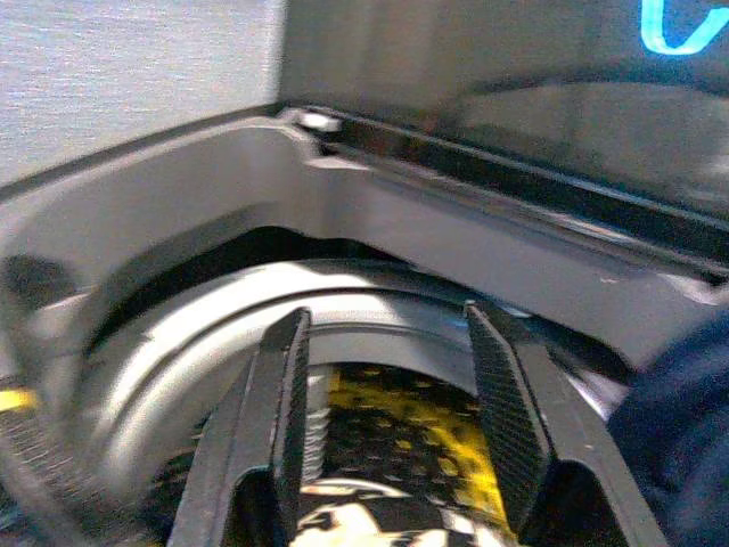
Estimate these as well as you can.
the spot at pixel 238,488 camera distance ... 2.6 in
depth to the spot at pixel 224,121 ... 14.2 in
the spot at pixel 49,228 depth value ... 9.7 in
